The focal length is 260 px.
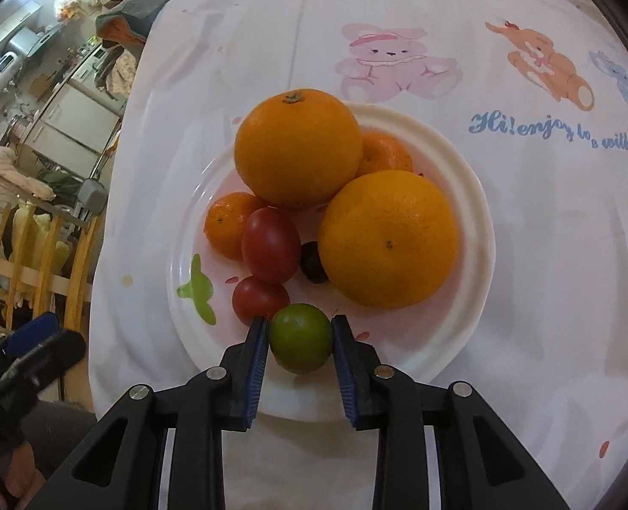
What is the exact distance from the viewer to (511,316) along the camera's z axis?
0.337ft

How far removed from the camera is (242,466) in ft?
0.407

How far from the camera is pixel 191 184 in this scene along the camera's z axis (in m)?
0.203

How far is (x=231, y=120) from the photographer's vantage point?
215mm

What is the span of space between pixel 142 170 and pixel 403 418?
28.3cm

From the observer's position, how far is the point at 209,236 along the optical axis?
152 mm

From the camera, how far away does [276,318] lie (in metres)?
0.115

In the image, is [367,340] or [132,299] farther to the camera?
[132,299]

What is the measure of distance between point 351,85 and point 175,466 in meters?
0.251

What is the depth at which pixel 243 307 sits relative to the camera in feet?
0.460

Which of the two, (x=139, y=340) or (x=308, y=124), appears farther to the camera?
(x=139, y=340)

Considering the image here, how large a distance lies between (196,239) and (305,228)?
80mm

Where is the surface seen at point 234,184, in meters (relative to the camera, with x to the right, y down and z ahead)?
(-0.059, -0.054, 0.187)

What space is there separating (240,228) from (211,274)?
0.049m

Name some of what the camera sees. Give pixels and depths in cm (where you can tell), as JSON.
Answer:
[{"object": "small dark fruit", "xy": [313, 261]}, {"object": "green lime", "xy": [300, 339], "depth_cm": 10.7}, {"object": "white plate", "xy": [471, 212], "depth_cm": 11.6}, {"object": "white cloth", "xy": [542, 272]}]

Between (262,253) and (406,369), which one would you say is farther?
(262,253)

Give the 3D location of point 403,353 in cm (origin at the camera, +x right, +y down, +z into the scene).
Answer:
(4.3, 4.6, 11.3)

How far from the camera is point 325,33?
8.58 inches
